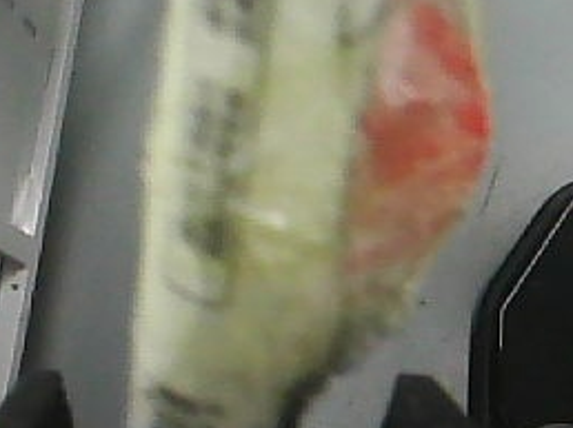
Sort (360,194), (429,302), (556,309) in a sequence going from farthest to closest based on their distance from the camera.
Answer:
1. (429,302)
2. (556,309)
3. (360,194)

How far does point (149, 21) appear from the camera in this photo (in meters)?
1.162

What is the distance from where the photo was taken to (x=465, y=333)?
1.059 metres

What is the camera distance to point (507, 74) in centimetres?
111.4

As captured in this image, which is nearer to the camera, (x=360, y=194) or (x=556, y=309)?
(x=360, y=194)

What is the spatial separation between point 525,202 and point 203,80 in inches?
40.69

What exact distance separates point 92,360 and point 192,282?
1.025 metres

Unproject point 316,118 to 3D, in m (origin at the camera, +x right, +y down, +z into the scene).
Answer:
(0.002, -0.007, 0.076)

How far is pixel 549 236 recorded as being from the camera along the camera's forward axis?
970mm

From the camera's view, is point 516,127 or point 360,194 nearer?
point 360,194

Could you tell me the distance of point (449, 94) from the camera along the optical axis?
9.0cm

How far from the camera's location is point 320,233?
0.081 metres

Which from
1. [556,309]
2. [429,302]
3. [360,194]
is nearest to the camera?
[360,194]

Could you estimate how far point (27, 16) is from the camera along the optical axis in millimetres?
675

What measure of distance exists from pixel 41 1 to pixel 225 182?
0.649m

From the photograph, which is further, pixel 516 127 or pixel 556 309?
pixel 516 127

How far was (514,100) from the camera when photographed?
110.7 cm

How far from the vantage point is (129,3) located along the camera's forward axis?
116.9 cm

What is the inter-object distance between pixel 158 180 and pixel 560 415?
875mm

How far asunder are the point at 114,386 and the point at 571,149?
50.4cm

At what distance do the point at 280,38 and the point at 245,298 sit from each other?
2.1 centimetres

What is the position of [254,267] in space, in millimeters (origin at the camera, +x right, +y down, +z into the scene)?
(-2, 4, 81)

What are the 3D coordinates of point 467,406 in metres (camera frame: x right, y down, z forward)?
(0.167, 0.178, 1.044)
